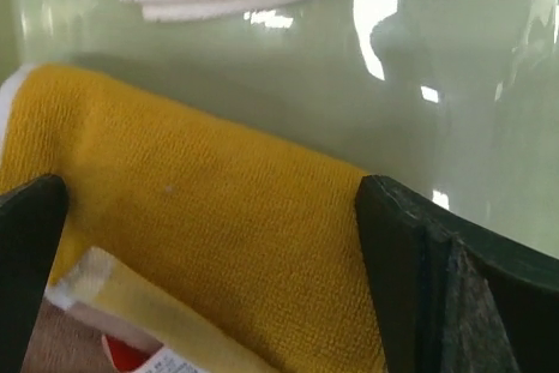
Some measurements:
**please estimate depth for the towel at x=214, y=208
Options: 7 centimetres | 30 centimetres | 14 centimetres**
14 centimetres

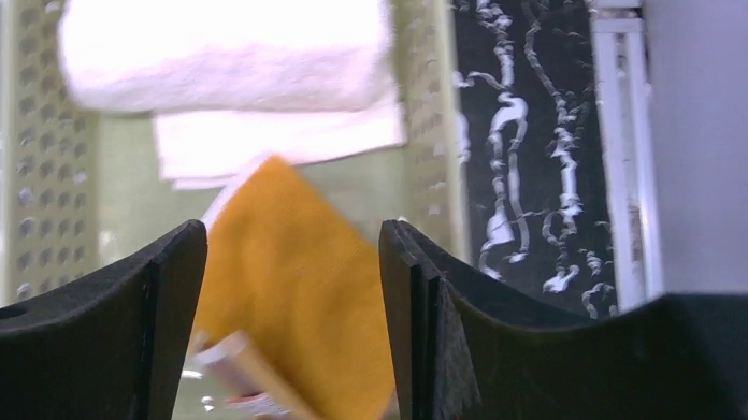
**please estimate depth for the yellow towel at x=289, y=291
Options: 23 centimetres | 6 centimetres | 3 centimetres | 11 centimetres**
23 centimetres

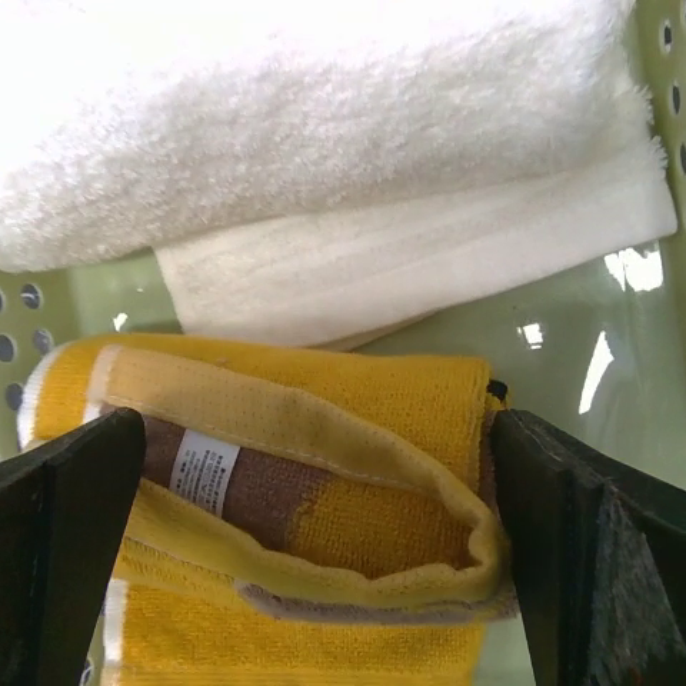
**please estimate depth for the barcode tag
Options: 14 centimetres | 19 centimetres**
14 centimetres

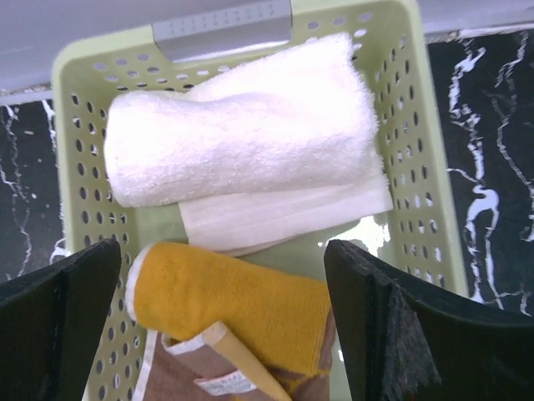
**please estimate depth for the yellow towel at x=193, y=287
Options: 22 centimetres | 10 centimetres**
22 centimetres

